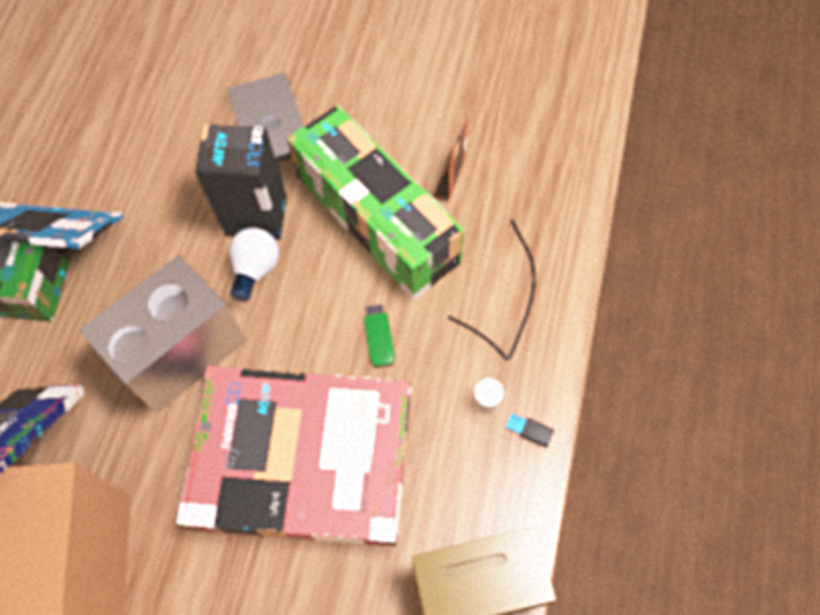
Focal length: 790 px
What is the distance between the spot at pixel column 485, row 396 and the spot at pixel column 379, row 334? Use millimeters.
96 millimeters.

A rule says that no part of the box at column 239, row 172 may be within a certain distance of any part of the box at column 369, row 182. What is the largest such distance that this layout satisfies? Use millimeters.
18 millimeters.

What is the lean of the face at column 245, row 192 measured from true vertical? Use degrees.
0 degrees.

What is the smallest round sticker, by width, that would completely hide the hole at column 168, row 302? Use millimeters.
27 millimeters.

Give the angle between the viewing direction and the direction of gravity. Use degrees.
25 degrees.

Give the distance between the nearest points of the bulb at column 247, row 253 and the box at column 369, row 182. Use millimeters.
54 millimeters.

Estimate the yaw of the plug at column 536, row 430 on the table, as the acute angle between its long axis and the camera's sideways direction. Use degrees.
26 degrees.

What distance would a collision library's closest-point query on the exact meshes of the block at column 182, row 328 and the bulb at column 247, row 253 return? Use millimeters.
12 millimeters.

